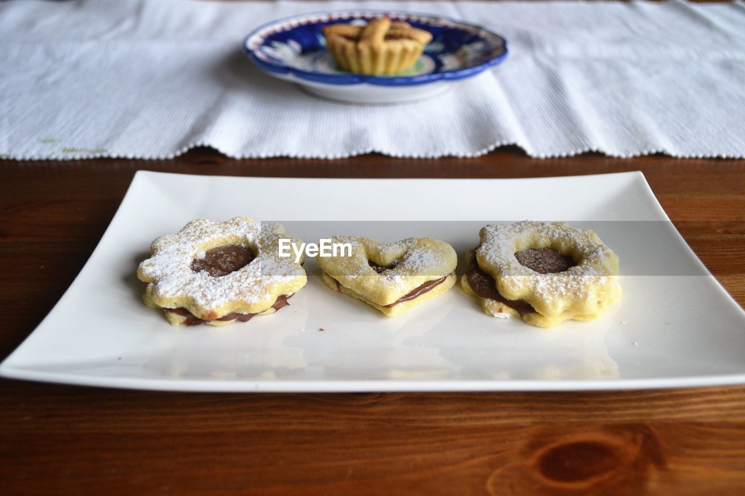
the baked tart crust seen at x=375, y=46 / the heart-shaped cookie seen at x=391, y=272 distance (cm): 22
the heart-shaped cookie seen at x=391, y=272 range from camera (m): 0.38
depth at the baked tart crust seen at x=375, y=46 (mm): 542
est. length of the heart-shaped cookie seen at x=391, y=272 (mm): 58
